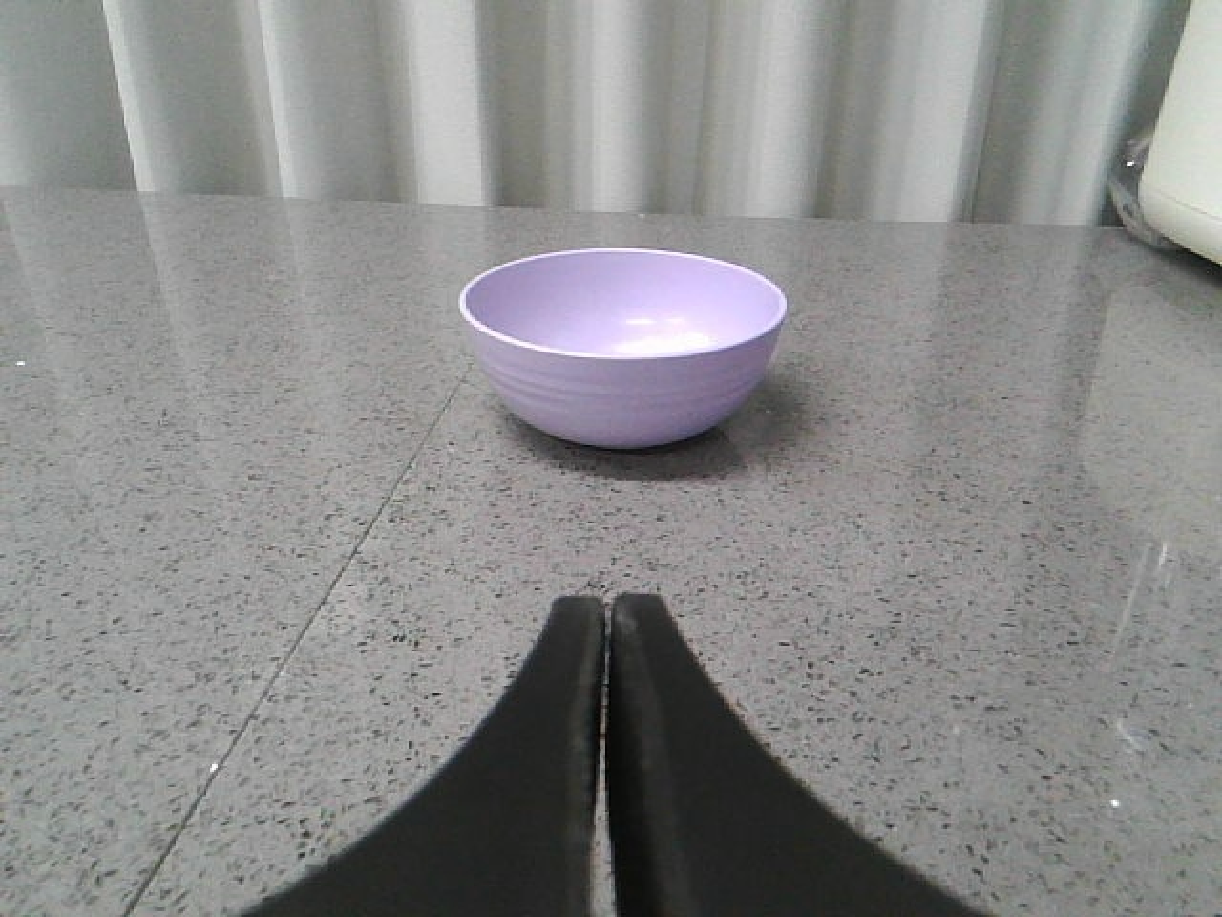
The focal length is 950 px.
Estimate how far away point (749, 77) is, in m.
0.711
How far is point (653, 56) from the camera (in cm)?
70.7
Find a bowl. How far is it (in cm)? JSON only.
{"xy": [673, 314], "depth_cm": 44.1}
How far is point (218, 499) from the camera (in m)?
0.351
